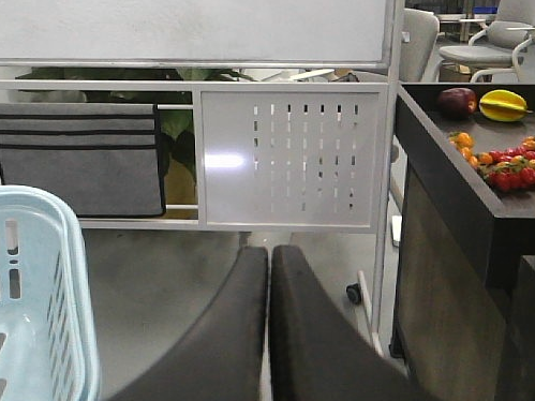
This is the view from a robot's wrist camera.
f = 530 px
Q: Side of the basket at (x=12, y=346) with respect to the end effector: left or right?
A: Confirmed: left.
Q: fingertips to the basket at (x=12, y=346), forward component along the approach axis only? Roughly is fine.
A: That'd be 10 inches.
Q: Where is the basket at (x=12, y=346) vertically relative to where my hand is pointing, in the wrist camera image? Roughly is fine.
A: Go 9 inches down.
